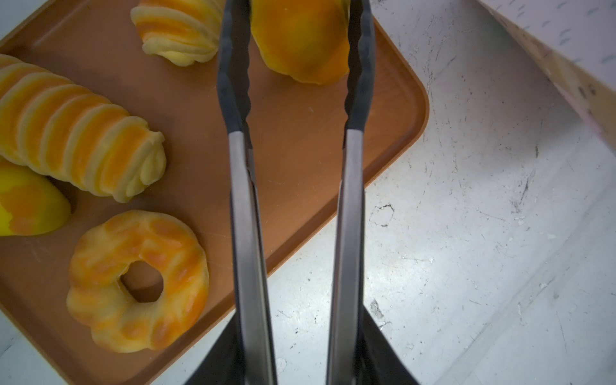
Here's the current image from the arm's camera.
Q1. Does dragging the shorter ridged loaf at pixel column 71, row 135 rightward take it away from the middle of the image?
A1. no

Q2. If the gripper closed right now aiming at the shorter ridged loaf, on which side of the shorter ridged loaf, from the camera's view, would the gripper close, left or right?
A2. right

